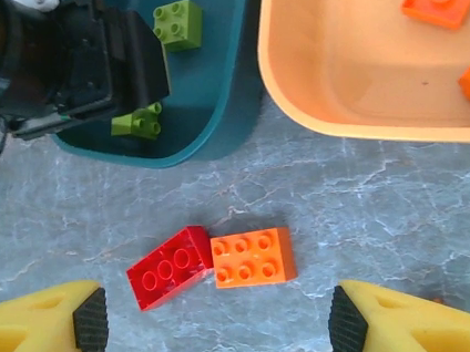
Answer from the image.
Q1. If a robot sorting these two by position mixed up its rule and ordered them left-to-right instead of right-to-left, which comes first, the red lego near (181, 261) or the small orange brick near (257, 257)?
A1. The red lego

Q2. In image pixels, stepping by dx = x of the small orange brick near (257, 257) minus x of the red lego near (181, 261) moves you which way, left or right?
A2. Right

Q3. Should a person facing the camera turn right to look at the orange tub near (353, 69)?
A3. No

